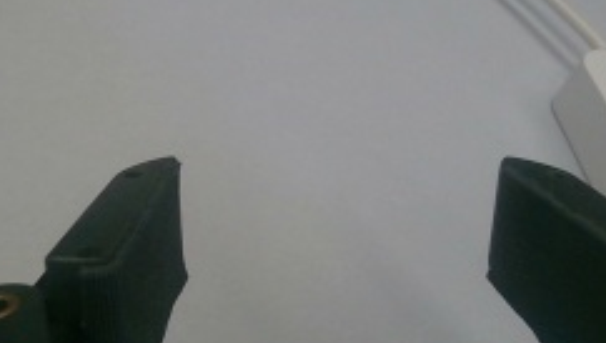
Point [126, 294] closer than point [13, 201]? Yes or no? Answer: yes
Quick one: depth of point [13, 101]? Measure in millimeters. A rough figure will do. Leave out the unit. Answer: 235
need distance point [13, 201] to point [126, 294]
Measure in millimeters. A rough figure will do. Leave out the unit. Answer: 160
